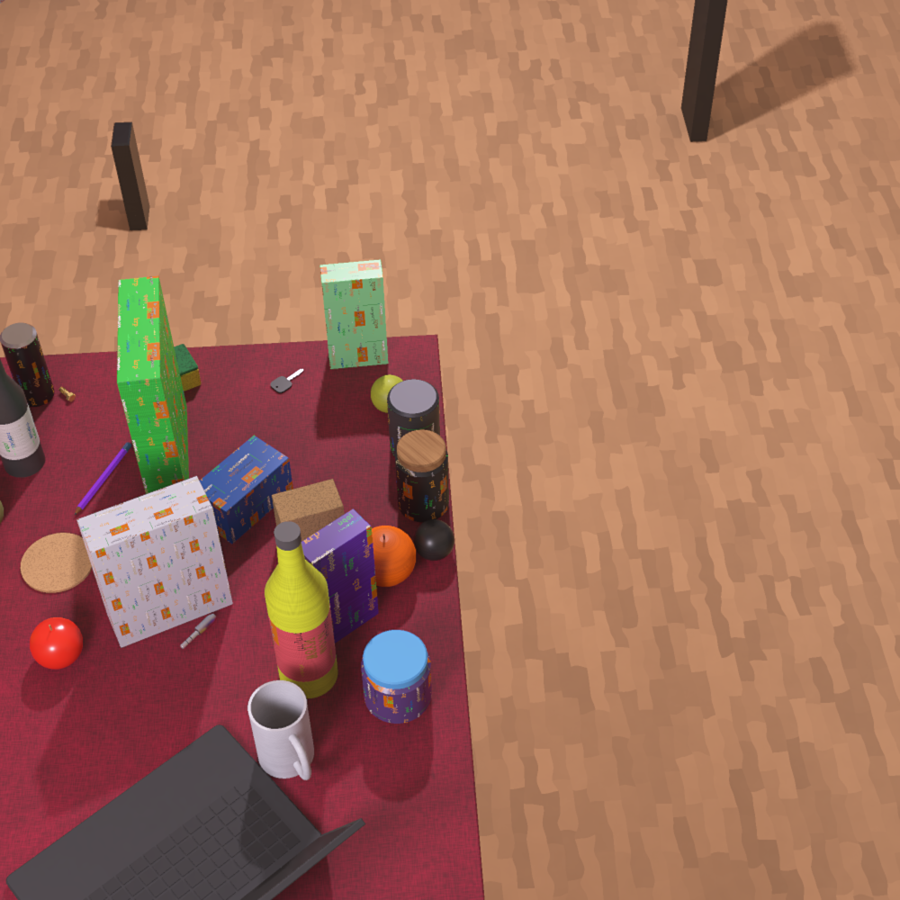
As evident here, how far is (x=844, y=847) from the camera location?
106.47 inches

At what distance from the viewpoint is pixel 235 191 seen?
12.953 feet

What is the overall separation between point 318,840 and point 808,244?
2.521 m

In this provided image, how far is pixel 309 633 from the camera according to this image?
1.797 m

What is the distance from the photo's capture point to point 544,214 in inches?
152.47

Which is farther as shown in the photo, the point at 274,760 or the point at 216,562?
the point at 216,562

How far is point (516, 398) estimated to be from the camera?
11.302ft

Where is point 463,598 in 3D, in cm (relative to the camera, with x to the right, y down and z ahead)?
(2.7, 30.7, 307.6)

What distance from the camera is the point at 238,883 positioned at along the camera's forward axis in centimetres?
172.8

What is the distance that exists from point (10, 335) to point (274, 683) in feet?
2.363

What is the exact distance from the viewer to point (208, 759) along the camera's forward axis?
183.6cm

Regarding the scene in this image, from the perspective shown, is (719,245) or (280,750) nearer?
(280,750)

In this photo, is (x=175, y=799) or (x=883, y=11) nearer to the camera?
(x=175, y=799)

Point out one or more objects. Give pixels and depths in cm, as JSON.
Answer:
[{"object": "plug", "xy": [200, 629], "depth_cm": 196.2}, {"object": "coaster", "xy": [56, 562], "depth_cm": 204.7}]

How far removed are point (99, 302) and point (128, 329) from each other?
5.803ft

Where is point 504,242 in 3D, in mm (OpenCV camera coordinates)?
(140, -532, 3802)

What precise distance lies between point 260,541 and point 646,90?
2.576m

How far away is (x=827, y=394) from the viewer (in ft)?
11.294
